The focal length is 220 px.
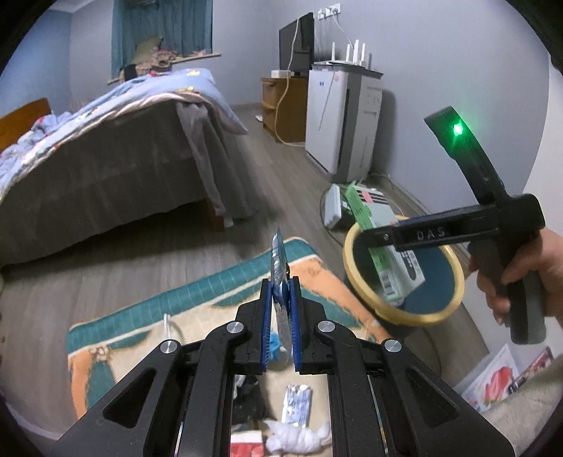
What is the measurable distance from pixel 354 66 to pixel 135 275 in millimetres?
1172

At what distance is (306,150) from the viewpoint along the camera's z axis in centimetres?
127.8

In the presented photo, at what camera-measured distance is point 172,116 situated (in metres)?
0.50

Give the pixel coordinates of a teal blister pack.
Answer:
[280, 267]

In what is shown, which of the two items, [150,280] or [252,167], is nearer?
[150,280]

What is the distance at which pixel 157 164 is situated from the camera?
546mm

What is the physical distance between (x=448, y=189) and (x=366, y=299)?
2.296 feet

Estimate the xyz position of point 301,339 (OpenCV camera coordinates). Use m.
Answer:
(0.007, 0.040, 0.074)

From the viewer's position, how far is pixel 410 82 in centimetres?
65.3

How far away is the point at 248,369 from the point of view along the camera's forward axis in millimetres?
65

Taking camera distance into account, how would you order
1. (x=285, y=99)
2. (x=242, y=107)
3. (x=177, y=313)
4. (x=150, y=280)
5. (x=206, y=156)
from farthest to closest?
(x=242, y=107)
(x=285, y=99)
(x=150, y=280)
(x=206, y=156)
(x=177, y=313)

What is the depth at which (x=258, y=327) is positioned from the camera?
0.265 ft

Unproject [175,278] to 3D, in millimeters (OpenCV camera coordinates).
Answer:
(-336, 146, 612)

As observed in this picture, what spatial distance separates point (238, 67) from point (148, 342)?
3.14 meters

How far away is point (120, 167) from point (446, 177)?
3.811ft

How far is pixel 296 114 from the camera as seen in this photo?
1.37 metres

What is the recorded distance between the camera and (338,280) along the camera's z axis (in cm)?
34.3

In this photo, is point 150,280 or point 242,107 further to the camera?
point 242,107

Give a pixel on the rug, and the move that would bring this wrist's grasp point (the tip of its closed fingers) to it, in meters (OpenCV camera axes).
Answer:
(211,295), offset (-0.108, 0.064, 0.182)
